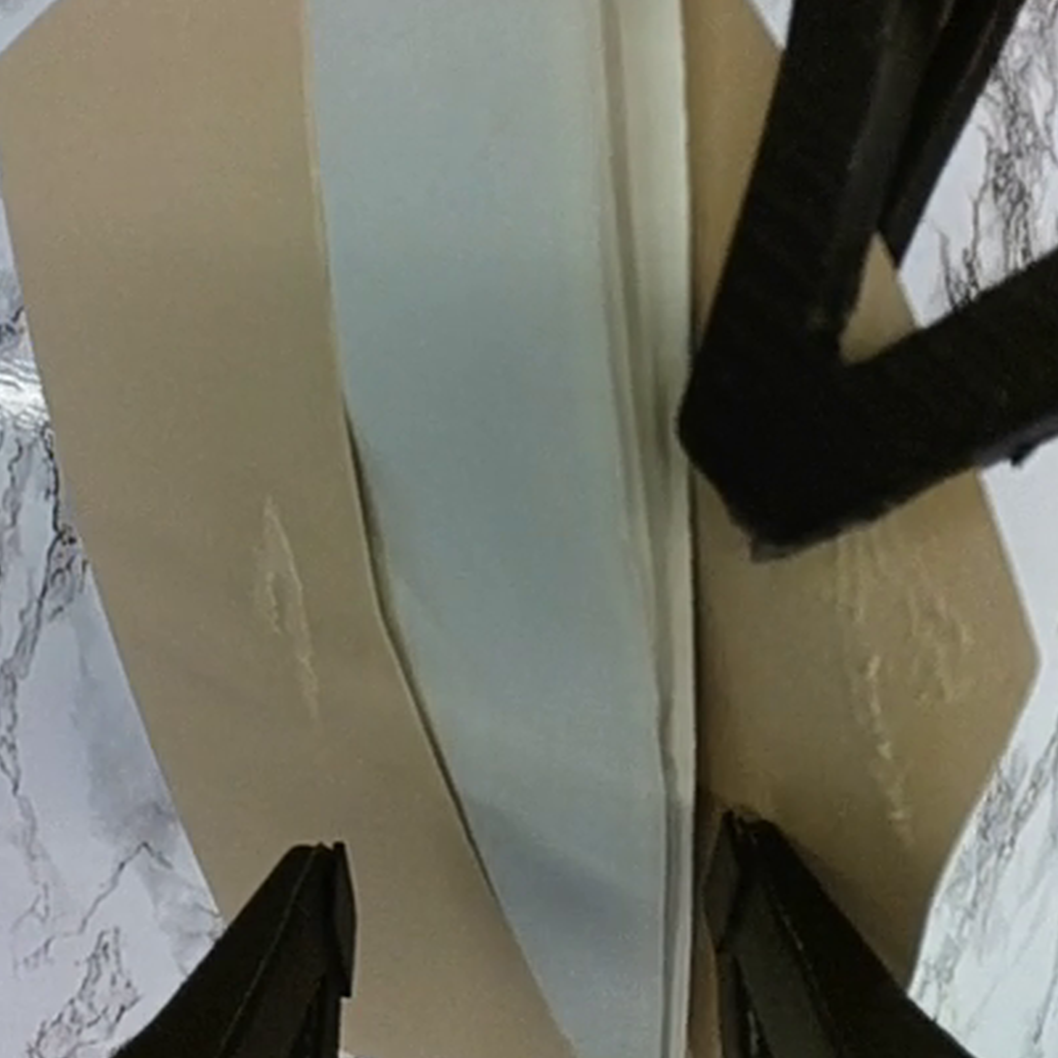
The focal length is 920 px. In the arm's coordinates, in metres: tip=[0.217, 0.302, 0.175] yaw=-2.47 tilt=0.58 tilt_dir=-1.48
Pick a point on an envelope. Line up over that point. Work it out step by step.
Envelope: at (863, 667)
Spot straight below the gripper: (313, 628)
Gap right in the picture ≈ 0.019 m
Gap up in the picture ≈ 0.031 m, ignoring height (the point only appears below the landing spot because of the viewpoint)
Picture right, in the arm's axes = (cos(yaw), sin(yaw)) = (cos(-2.47), sin(-2.47)) = (-0.783, -0.622)
Picture up, in the arm's axes = (-sin(yaw), cos(yaw)) = (0.622, -0.783)
Move = gap right × picture right + gap up × picture up = 0.019 × (-0.783, -0.622) + 0.031 × (0.622, -0.783) = (0.004, -0.036) m
Target = tip + move = (0.217, 0.302) + (0.004, -0.036) = (0.221, 0.266) m
Distance to move = √(0.004² + (-0.036)²) = 0.036 m
Lined up to begin with (within 0.02 m)? 0.036 ≥ 0.02, so no
